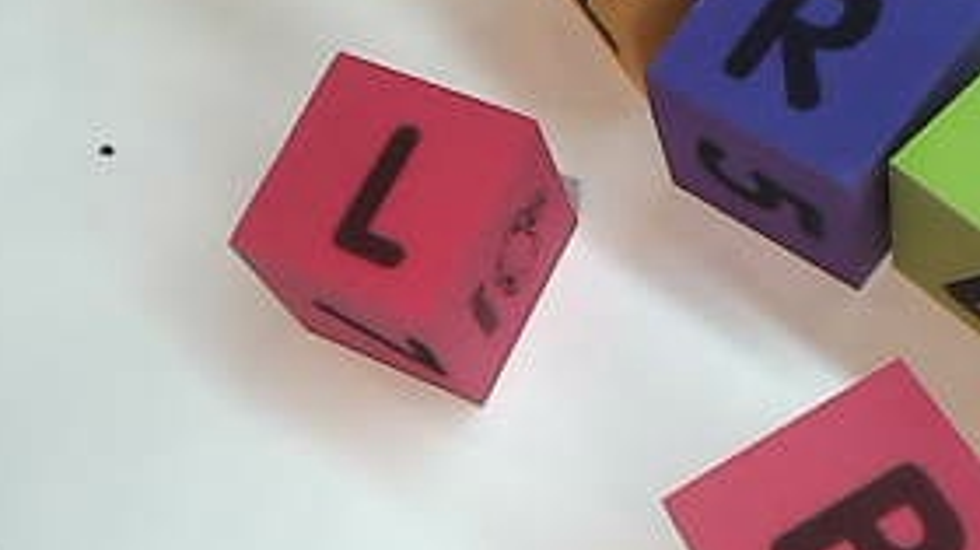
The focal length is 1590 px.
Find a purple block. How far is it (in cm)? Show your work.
Position in the image: (831, 36)
Opposite edges: (693, 11), (912, 130)
Size in pixels = sqrt((912 - 693)^2 + (130 - 11)^2) = 249 px
Real size: about 5.1 cm
Depth = focal length * real size / size in pixels = 1590 * 5.1 / 249 = 32.6 cm
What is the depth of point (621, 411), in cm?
35.4
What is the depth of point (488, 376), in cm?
35.8
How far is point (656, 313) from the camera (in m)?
0.359
